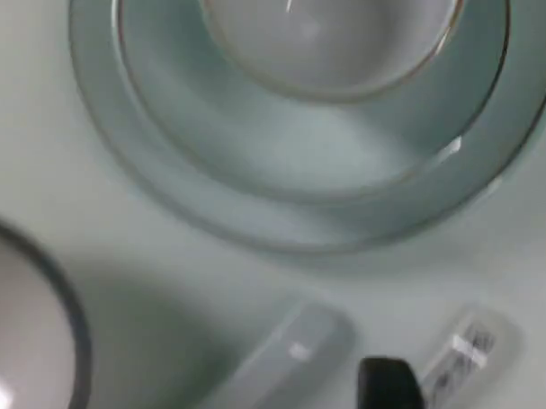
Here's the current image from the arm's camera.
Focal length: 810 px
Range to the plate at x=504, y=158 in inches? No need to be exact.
approx. 12 in

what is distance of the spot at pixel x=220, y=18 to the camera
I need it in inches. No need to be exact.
approx. 12 in

